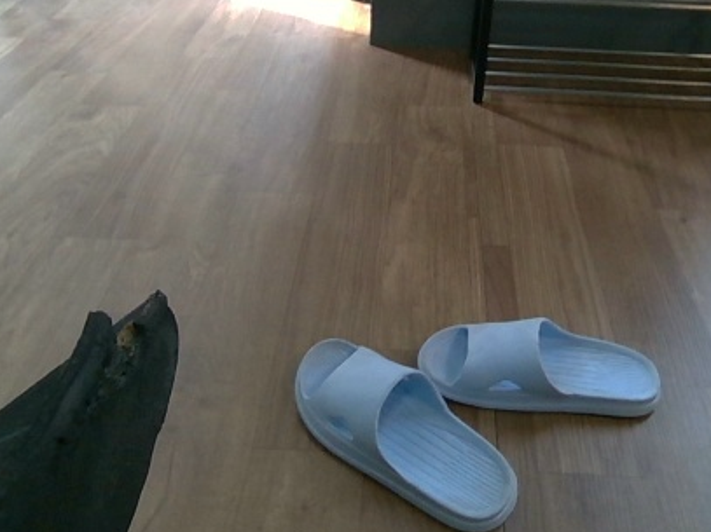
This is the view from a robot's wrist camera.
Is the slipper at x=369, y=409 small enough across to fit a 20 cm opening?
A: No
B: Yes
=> B
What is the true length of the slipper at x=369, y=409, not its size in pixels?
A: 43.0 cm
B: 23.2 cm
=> B
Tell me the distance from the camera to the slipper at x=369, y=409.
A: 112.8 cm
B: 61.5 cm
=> B
